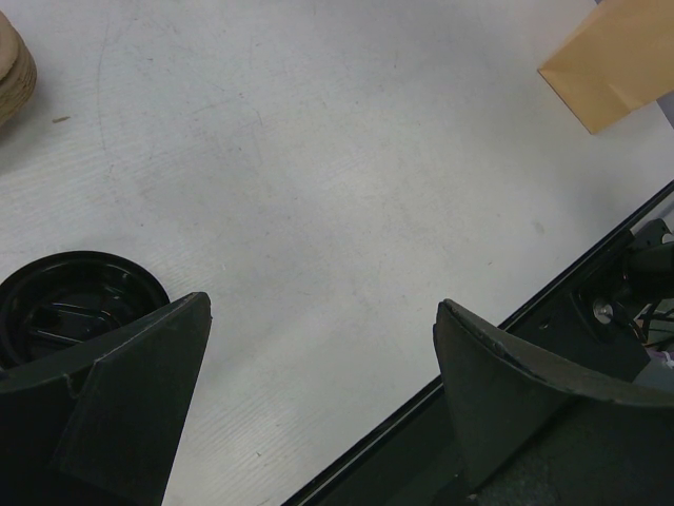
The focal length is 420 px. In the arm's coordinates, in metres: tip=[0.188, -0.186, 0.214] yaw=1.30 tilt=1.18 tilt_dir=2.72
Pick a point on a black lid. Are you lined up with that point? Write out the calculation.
Black lid: at (71, 297)
Going straight down, the gripper lands at: (242, 339)
Offset right in the image: about -0.112 m
Offset up in the image: about 0.017 m
Image right, in the arm's axes = (cos(yaw), sin(yaw)) = (cos(1.30), sin(1.30)) = (0.267, 0.964)
Image up, in the arm's axes = (-sin(yaw), cos(yaw)) = (-0.964, 0.267)
Move = offset right * image right + offset up * image up = -0.112 * (0.267, 0.964) + 0.017 * (-0.964, 0.267) = (-0.046, -0.103) m
Target = tip + move = (0.188, -0.186) + (-0.046, -0.103) = (0.142, -0.289) m
Distance to move = sqrt((-0.046)^2 + (-0.103)^2) = 0.113 m
Lined up (within 0.02 m)? 0.113 >= 0.02, so no
